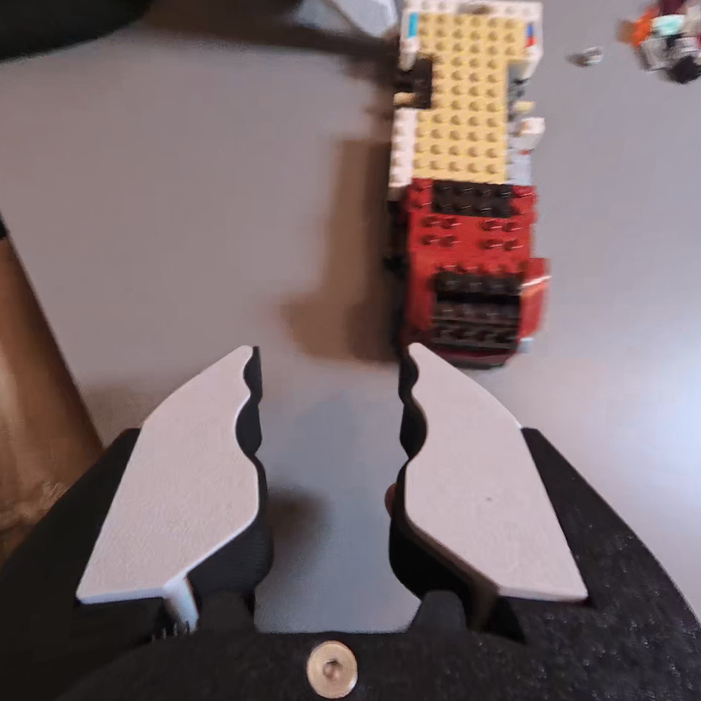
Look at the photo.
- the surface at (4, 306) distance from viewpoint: 204 millimeters
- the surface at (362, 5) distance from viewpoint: 207 millimeters
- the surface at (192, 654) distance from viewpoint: 47 millimeters
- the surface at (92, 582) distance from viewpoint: 59 millimeters
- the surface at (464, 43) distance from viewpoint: 210 millimeters
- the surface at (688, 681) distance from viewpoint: 51 millimeters
